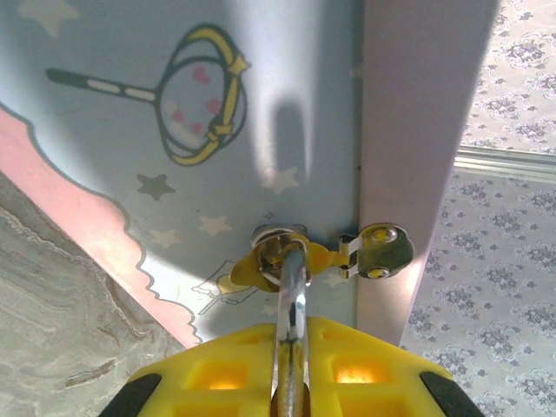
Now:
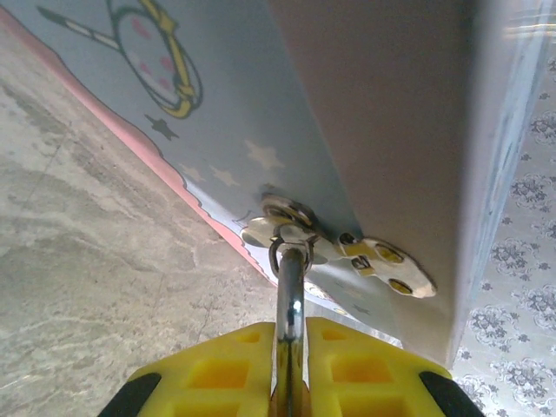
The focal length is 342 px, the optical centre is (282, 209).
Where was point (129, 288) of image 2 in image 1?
out of view
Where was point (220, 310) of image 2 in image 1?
out of view
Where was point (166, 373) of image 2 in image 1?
on the gripper
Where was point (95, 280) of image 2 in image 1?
out of view
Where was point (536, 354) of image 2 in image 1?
out of view
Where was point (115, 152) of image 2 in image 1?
out of view
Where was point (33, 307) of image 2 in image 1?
out of view
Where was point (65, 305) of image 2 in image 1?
out of view
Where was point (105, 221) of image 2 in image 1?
out of view
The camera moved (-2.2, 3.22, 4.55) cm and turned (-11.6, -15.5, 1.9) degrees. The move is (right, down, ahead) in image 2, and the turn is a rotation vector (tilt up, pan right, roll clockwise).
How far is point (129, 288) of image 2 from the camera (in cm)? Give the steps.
In image 1: out of view, so can't triangulate
Estimated depth ~ 9.3 cm
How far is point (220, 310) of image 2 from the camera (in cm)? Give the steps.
In image 1: out of view, so can't triangulate
Estimated depth ~ 12.8 cm
